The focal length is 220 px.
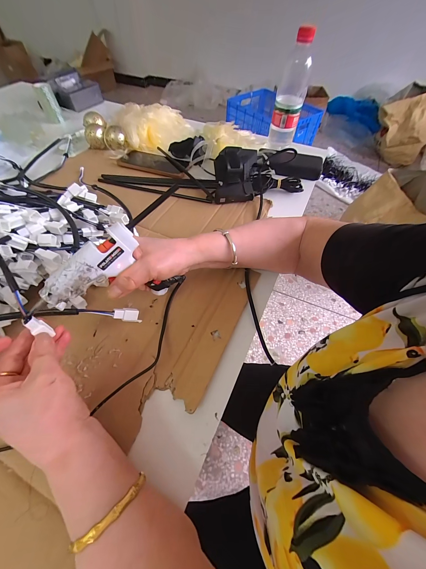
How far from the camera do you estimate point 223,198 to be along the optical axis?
0.43 meters

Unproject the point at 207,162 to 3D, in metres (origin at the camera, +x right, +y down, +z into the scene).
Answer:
(-0.012, -0.286, 0.507)

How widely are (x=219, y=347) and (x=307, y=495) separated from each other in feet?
0.51

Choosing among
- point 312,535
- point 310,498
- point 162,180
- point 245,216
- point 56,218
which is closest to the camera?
point 312,535

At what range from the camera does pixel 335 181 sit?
1.85 metres

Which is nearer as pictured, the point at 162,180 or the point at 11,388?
the point at 11,388

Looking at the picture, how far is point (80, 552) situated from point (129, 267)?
223mm

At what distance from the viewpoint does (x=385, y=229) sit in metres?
0.26

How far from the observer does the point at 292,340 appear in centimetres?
110.5

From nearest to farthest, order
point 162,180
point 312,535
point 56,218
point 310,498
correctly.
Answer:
point 312,535
point 310,498
point 56,218
point 162,180

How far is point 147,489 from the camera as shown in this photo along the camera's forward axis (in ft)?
0.61

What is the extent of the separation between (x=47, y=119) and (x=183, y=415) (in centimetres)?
98.9

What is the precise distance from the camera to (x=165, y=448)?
235 mm

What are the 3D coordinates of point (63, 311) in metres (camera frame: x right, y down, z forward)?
(-0.178, 0.032, 0.257)

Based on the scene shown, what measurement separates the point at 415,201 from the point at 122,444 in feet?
5.12

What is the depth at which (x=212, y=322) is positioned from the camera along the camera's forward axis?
0.30m

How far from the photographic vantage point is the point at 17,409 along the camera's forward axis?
172 millimetres

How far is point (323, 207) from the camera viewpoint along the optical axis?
1724 mm

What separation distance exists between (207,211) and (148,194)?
14.5 cm

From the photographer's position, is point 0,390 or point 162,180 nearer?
point 0,390

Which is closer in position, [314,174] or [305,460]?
[305,460]

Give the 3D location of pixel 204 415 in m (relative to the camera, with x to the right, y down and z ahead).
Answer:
(-0.009, 0.151, 0.250)

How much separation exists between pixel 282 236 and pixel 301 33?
44.4 cm
